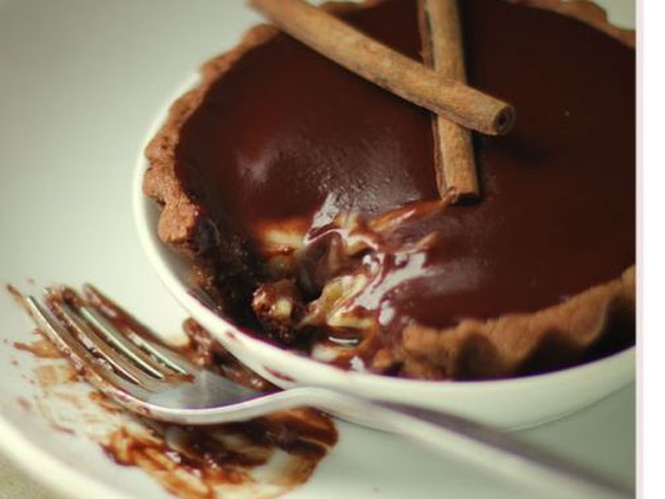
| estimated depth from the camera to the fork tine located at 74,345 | 14 inches |
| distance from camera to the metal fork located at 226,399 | 13 inches |
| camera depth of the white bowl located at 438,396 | 12 inches |
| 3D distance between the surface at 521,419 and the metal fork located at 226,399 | 3 inches |
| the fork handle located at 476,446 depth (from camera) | 12 inches |
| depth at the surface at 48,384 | 14 inches |
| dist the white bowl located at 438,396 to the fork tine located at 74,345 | 4 inches |
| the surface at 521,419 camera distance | 13 inches |
